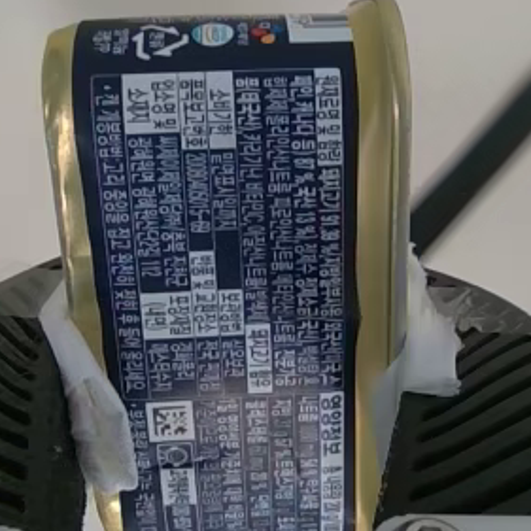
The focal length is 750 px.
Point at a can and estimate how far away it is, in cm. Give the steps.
Location: (231, 152)
Opposite edges: (70, 298), (405, 267)
Span in pixels = sqrt((405 - 70)^2 + (298 - 267)^2) = 336 px
Physical span: about 4.5 cm
Depth = focal length * physical span / span in pixels = 750 * 4.5 / 336 = 10.0 cm
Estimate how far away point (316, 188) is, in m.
0.10
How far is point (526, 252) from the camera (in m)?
0.30
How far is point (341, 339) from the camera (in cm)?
10.2
